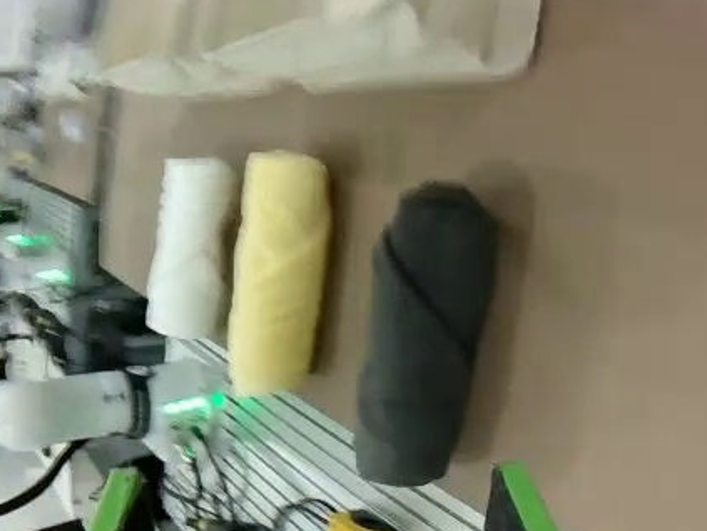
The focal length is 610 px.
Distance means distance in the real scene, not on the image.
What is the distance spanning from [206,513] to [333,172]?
0.777 metres

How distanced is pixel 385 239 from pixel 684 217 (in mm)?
194

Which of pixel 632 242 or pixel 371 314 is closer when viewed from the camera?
pixel 632 242

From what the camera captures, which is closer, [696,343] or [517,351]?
[696,343]

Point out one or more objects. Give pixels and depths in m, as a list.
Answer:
- grey towel (428, 329): 0.387 m

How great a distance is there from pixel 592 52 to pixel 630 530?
30.8cm

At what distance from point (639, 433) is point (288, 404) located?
1.994 feet

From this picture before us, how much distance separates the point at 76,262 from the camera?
6.085ft

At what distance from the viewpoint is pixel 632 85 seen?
34.2cm

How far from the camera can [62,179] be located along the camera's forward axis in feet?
6.700

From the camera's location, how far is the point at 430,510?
652 millimetres

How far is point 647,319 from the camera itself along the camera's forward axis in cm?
33.5

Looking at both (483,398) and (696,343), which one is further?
(483,398)

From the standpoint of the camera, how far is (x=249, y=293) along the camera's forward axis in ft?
1.765

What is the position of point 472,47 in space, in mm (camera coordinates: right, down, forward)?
(79, -147, 385)

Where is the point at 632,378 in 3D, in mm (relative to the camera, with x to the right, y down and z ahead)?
(171, 66, 340)

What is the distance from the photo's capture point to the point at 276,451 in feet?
2.895

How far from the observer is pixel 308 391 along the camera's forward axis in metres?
0.591
